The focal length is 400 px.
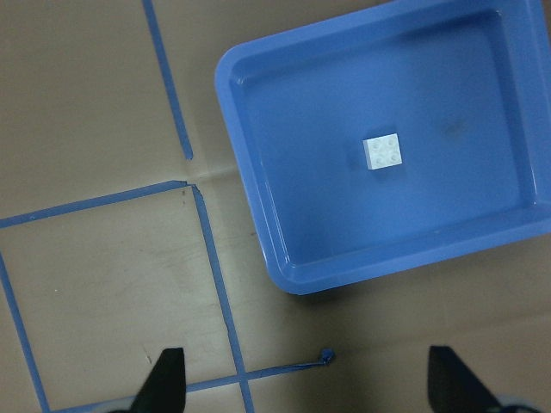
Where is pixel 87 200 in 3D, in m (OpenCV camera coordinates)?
(-0.213, -0.008, 0.447)

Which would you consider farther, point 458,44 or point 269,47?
point 458,44

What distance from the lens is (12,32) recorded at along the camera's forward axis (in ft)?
1.39

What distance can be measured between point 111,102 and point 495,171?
1.401 ft

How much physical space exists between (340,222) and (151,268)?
22.1 cm

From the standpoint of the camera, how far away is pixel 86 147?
43.9 centimetres

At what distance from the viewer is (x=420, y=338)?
466mm

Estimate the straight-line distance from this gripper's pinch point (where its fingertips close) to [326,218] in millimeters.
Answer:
294

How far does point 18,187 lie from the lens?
44.5 cm

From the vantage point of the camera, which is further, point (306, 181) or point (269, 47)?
point (306, 181)

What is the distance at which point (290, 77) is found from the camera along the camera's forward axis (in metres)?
0.43

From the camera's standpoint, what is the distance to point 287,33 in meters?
0.39

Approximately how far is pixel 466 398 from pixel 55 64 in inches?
18.79

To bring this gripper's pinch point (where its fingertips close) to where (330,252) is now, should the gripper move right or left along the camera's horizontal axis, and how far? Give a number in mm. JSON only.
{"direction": "right", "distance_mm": 47}

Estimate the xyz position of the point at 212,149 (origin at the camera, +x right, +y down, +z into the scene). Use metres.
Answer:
(-0.072, -0.065, 0.439)

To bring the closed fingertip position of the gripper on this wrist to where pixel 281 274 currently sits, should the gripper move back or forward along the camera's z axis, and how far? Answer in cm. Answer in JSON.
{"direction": "forward", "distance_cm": 26.3}

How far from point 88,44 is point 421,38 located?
354 mm

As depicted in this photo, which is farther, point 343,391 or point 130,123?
point 343,391

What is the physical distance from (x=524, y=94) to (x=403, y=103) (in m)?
0.13

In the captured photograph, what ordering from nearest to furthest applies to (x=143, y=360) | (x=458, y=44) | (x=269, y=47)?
(x=269, y=47), (x=458, y=44), (x=143, y=360)

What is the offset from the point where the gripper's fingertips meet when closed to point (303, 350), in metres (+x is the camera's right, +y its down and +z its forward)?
(0.018, 0.110, 0.308)

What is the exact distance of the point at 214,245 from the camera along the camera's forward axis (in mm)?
453

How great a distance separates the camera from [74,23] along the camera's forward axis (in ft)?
1.39

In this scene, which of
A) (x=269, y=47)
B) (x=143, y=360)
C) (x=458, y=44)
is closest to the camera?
(x=269, y=47)

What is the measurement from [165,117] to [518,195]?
15.71 inches

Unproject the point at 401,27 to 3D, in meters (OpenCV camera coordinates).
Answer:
(0.129, -0.188, 0.415)

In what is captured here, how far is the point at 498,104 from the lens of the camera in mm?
431
